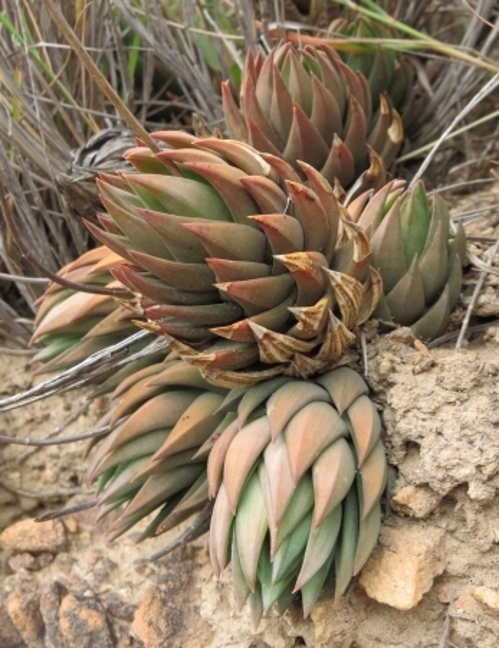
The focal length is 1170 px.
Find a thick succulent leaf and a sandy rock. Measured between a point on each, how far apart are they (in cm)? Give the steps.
Thick succulent leaf: at (250, 529), depth ≈ 38.1 cm
Sandy rock: at (404, 565), depth ≈ 38.8 cm
Difference across the image ≈ 5.3 cm
Depth difference = 38.8 − 38.1 = 0.7 cm
Distance = √(difference across the image² + depth difference²) = √(5.3² + 0.7²) = 5.3 cm
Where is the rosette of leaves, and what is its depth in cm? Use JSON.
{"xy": [239, 258], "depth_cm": 39.2}
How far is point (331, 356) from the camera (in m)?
0.414
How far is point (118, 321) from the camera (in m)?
0.453
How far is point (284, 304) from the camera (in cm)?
40.0
